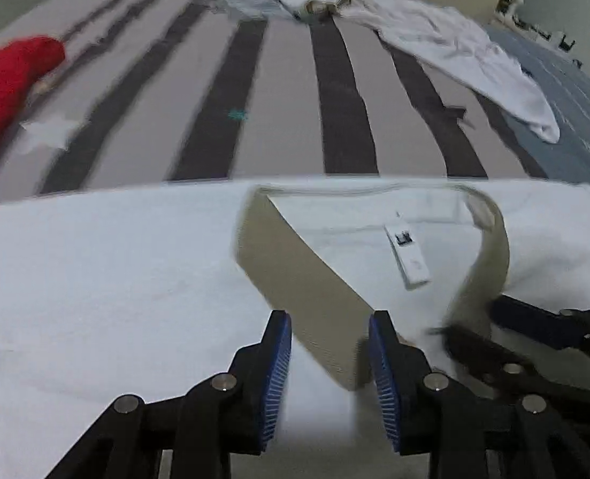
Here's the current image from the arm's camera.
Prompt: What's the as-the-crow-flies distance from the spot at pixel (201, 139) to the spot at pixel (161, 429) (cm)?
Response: 19.1 cm

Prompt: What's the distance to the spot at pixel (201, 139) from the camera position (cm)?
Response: Roughly 21.7 cm.

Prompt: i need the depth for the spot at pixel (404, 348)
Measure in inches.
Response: About 3.7 in from the camera.

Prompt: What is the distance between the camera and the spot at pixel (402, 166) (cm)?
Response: About 22.7 cm from the camera.

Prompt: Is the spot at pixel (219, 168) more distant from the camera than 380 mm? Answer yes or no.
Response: no

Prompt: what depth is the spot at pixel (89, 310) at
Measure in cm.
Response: Close to 13.7 cm.

